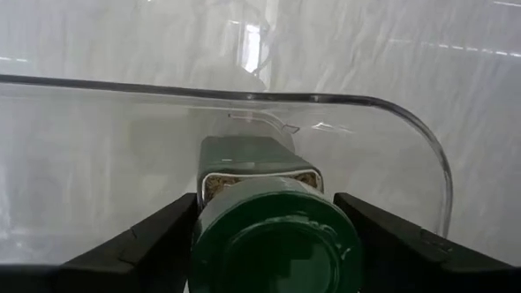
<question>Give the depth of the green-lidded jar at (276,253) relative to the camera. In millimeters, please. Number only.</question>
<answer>76</answer>
